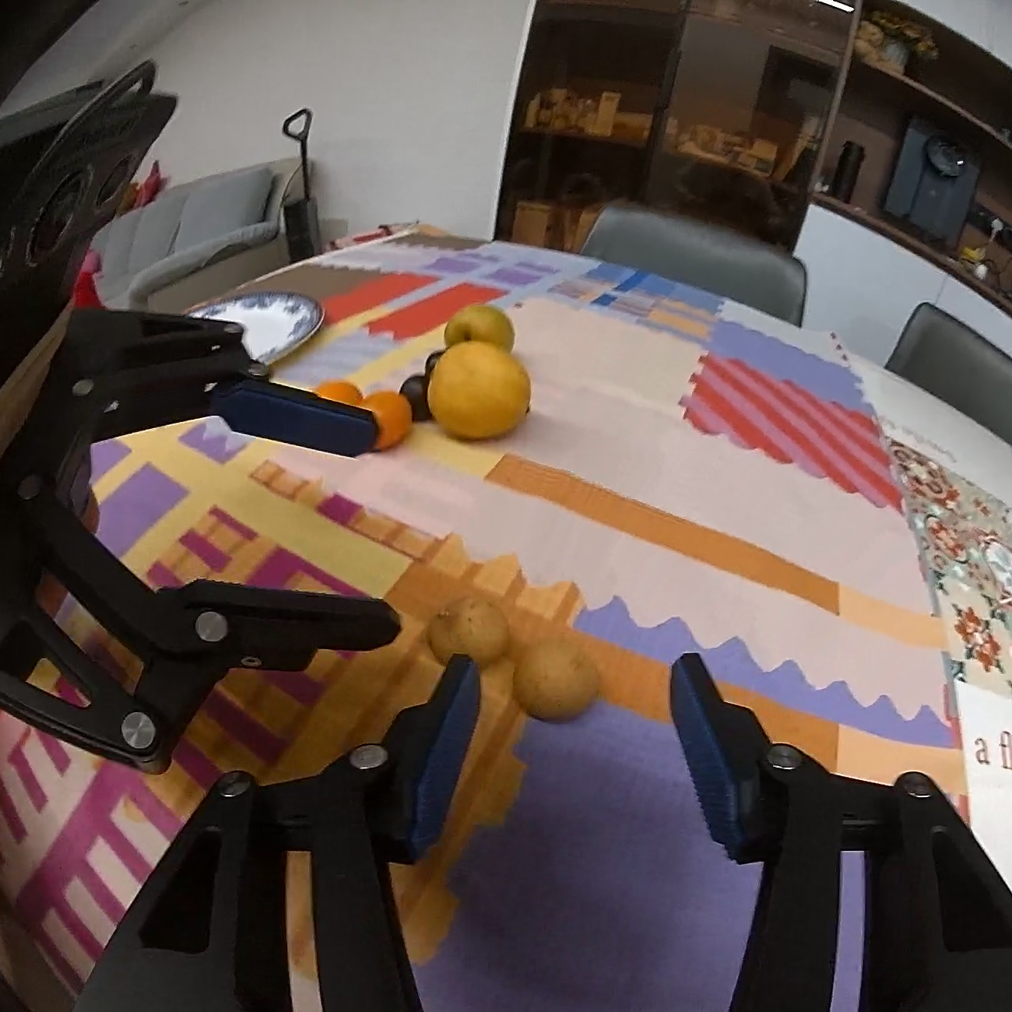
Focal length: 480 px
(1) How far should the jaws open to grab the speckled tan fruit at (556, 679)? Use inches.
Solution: 1.0
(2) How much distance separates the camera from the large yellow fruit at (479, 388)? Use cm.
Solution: 22.5
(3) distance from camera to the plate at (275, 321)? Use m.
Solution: 0.335
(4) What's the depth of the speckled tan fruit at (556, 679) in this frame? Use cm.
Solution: 14.3
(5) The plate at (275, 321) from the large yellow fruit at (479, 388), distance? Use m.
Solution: 0.272
